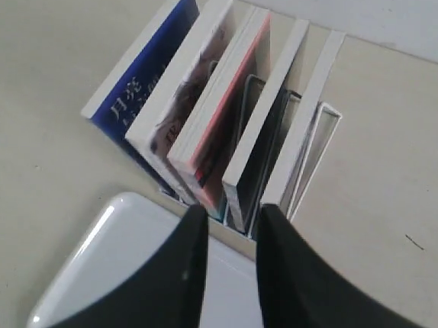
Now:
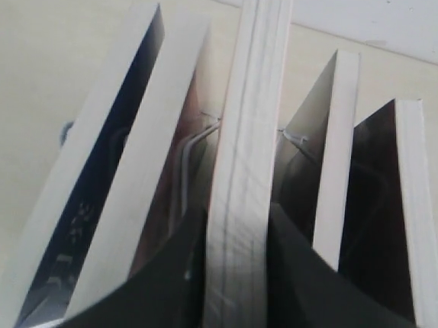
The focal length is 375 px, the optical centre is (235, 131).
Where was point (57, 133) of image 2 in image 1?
hidden
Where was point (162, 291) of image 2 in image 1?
on the gripper
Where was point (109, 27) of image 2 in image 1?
hidden
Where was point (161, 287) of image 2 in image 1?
on the gripper
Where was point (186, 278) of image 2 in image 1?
on the gripper
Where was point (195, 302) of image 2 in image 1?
on the gripper
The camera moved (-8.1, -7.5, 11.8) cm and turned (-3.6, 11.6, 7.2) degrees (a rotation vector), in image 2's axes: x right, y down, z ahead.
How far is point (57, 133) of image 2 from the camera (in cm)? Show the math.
In image 1: hidden, so can't triangulate
Depth by eye ~ 37.0 cm
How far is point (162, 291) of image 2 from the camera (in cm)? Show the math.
In image 1: it moves with the camera, so can't triangulate
Depth by eye ~ 6.9 cm
